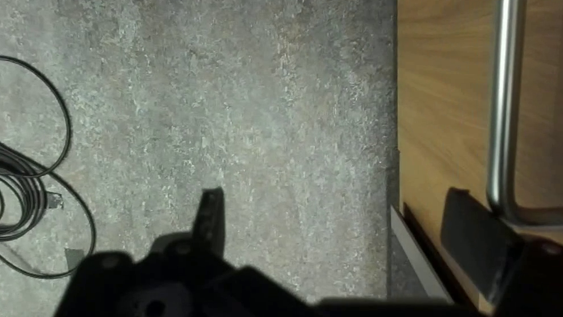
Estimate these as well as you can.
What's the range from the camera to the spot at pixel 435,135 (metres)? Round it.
0.59 m
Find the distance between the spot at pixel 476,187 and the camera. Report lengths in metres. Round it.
0.47 m
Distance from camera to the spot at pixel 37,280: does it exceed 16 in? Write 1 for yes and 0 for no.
1
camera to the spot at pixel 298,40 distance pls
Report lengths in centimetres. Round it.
85 cm
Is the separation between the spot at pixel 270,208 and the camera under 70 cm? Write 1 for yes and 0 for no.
0
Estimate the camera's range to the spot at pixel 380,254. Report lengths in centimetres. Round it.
99 cm
